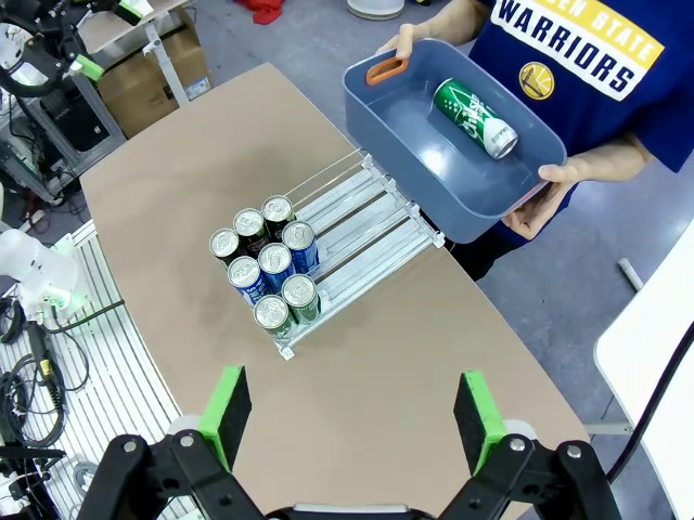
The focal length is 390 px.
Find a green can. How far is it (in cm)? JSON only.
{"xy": [299, 293], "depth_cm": 57.8}
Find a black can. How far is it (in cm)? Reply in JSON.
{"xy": [249, 222], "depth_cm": 63.7}
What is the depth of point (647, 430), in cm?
61.9
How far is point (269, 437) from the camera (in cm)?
63.6
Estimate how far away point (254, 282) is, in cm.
58.3
